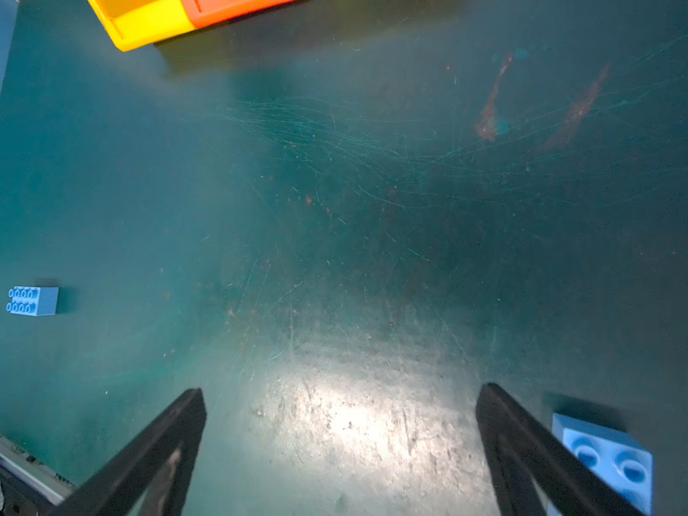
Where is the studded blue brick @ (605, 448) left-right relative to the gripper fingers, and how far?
Right 12.9 cm.

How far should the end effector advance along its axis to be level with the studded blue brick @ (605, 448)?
1.6 cm.

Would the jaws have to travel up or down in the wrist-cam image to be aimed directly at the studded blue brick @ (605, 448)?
Down.

